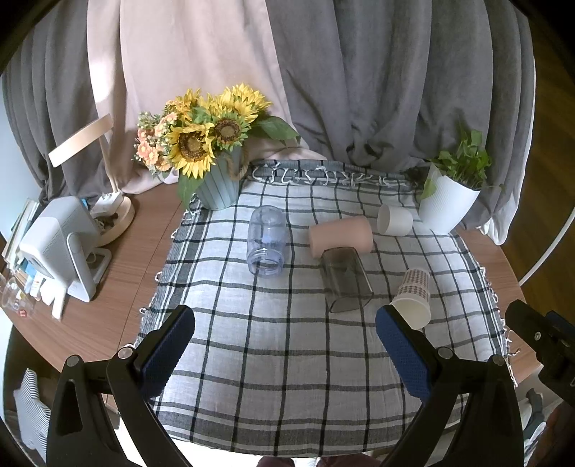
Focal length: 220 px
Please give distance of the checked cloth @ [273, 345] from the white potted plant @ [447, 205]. roughly 467 millimeters
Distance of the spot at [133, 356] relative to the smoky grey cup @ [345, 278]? roughly 298 millimeters
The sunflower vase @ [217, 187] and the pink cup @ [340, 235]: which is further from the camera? the sunflower vase
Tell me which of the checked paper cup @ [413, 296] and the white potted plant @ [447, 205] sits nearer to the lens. the checked paper cup
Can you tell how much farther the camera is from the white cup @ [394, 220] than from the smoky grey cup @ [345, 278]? roughly 95 millimeters
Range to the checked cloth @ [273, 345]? roughly 306 millimeters
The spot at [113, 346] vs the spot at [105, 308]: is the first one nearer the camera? yes
